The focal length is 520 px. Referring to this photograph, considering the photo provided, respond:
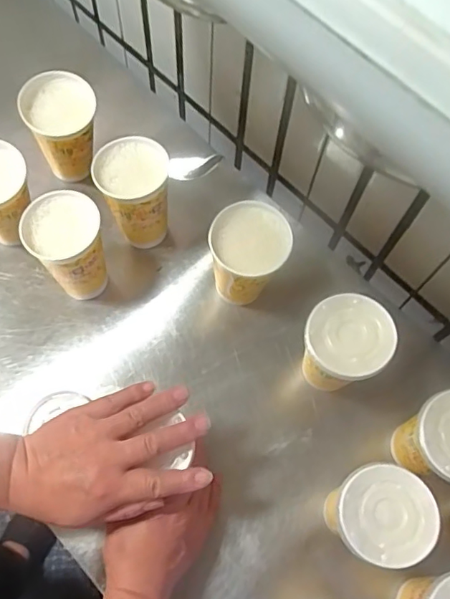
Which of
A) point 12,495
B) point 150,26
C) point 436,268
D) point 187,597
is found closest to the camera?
point 12,495

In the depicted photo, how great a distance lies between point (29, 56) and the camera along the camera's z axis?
701mm

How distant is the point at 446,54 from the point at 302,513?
0.442 m

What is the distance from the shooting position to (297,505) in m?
0.501

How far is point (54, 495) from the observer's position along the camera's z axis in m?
0.377

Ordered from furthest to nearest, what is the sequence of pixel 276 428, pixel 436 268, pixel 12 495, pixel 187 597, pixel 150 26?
pixel 150 26
pixel 436 268
pixel 276 428
pixel 187 597
pixel 12 495

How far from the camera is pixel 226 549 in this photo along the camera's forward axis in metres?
0.479

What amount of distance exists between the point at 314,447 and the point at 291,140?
16.13 inches

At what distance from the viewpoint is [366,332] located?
1.520ft

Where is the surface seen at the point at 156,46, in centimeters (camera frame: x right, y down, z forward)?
(-9.5, -33.0, 73.1)

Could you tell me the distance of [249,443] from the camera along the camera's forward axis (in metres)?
0.518

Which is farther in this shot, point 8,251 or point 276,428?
point 8,251

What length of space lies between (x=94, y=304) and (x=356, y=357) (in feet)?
0.946

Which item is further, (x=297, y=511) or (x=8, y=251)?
(x=8, y=251)

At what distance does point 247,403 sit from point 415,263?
9.68 inches

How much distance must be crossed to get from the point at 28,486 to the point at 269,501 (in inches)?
9.35

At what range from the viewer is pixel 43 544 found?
1.121 meters

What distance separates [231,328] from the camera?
582mm

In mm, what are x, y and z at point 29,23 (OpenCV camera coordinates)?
(-262, -357, 715)

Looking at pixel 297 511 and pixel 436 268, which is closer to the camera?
pixel 297 511

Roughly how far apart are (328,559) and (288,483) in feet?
0.263

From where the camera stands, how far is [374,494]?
16.06 inches

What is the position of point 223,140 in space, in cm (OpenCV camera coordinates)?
(-0.6, -20.5, 72.2)
